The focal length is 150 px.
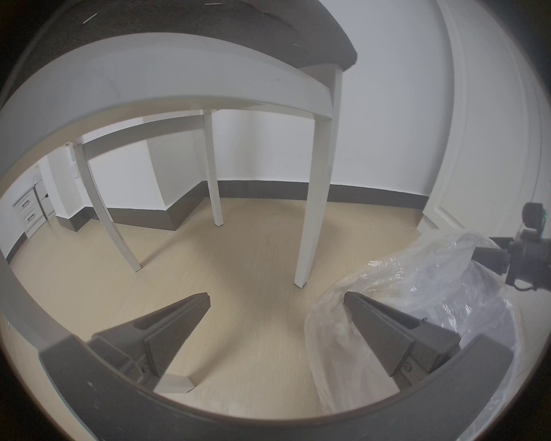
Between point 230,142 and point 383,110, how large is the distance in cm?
69.2

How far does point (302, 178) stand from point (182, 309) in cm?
68.2

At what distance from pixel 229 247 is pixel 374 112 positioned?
2.584ft

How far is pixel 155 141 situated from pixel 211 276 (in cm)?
46.6

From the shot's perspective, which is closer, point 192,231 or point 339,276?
point 339,276

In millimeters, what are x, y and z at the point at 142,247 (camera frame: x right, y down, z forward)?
(-489, 98, 423)

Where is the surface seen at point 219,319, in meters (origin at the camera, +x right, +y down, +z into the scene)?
(-0.122, 0.212, 0.274)

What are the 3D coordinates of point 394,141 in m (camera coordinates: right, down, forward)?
(0.556, -0.374, 0.526)

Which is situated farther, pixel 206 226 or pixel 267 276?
pixel 206 226

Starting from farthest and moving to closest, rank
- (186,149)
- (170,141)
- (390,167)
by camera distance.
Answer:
1. (390,167)
2. (186,149)
3. (170,141)

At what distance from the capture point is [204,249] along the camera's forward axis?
0.44 metres

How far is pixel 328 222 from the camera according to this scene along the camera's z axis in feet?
1.90

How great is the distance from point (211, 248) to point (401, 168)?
932mm

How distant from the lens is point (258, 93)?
0.250 feet

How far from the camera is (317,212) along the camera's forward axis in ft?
0.76

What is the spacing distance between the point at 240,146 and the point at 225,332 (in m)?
0.66

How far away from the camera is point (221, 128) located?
0.56 m

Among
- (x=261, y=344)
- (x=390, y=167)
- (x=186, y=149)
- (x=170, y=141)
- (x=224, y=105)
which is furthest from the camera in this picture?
(x=390, y=167)

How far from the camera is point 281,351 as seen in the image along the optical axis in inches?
8.89

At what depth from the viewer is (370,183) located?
0.66 metres

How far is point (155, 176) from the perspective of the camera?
39.7 centimetres

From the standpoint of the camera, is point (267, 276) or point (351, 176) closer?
point (267, 276)

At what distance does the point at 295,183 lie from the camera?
0.69 meters
